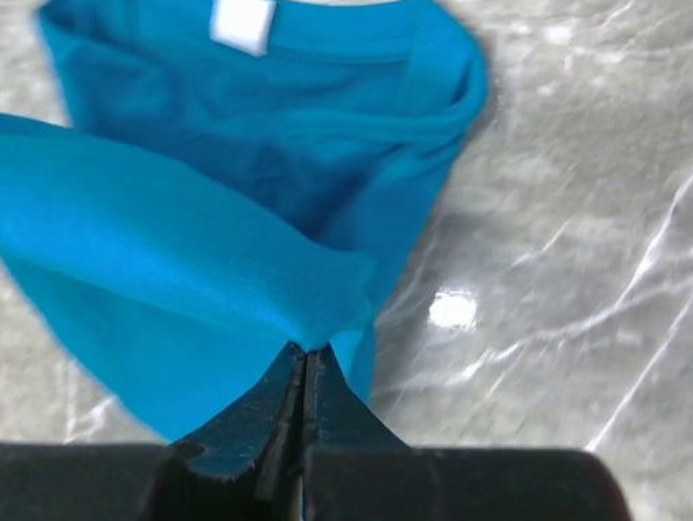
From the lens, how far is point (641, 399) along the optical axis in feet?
0.703

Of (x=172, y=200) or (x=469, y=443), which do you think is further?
(x=469, y=443)

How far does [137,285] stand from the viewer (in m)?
0.158

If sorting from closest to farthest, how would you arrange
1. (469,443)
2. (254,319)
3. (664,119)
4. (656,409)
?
(254,319)
(664,119)
(656,409)
(469,443)

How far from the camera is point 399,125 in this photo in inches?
8.07

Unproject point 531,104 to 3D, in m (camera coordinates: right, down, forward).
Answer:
(0.069, -0.058, 0.206)

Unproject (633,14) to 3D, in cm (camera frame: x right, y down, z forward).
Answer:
(9.6, -8.3, 18.6)

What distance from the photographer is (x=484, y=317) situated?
0.233 meters

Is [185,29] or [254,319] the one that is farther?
[185,29]

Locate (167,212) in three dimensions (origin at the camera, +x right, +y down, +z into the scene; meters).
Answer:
(-0.054, -0.014, 0.162)

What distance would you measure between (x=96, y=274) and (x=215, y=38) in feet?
0.450

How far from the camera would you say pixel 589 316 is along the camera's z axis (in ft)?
0.705

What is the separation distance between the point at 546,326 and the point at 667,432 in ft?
0.204

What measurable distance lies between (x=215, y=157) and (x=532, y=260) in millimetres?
152

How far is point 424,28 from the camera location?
20.7 centimetres

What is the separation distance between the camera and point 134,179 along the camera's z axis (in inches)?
6.73

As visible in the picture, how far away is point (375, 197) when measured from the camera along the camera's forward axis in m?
0.222

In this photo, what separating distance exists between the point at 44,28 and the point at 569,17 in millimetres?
238

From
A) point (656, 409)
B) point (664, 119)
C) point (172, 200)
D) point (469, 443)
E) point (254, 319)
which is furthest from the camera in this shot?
point (469, 443)

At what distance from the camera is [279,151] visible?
0.243 meters

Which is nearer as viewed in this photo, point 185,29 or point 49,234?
point 49,234

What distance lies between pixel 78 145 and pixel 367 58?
0.117 m

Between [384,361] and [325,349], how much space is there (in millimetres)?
133
